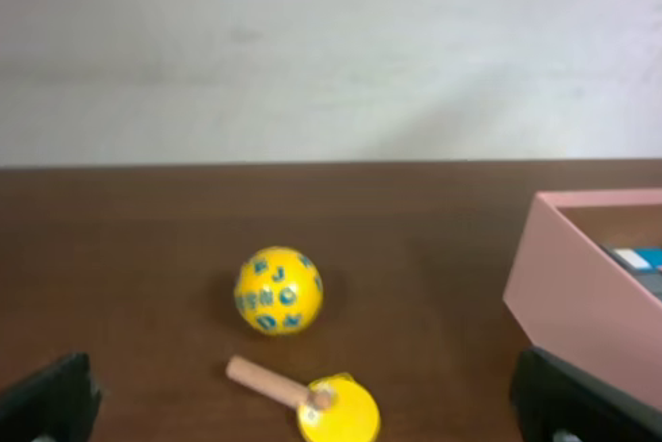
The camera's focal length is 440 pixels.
| the wooden handle @ 245,372 up/down from approach axis (gripper frame) | 14.6 centimetres down |
| the wooden handle @ 245,372 observed depth | 28.8 centimetres |
| tool tip to the yellow lettered ball @ 277,289 | 20.9 centimetres |
| L/R of the wooden handle @ 245,372 w.r.t. gripper | Left |
